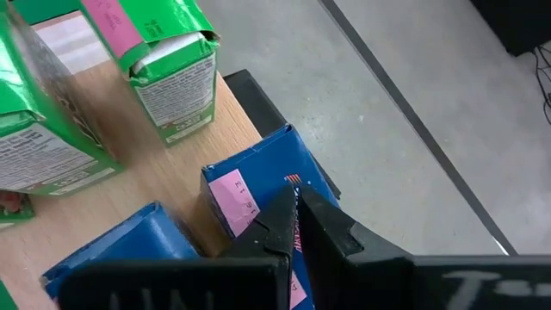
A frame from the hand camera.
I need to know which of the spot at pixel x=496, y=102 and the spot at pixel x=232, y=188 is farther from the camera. the spot at pixel x=496, y=102
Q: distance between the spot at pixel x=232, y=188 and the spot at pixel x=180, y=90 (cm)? around 5.6 cm
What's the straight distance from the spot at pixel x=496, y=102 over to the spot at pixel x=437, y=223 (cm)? around 91.4 cm
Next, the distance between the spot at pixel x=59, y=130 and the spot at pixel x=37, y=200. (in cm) around 11.8 cm
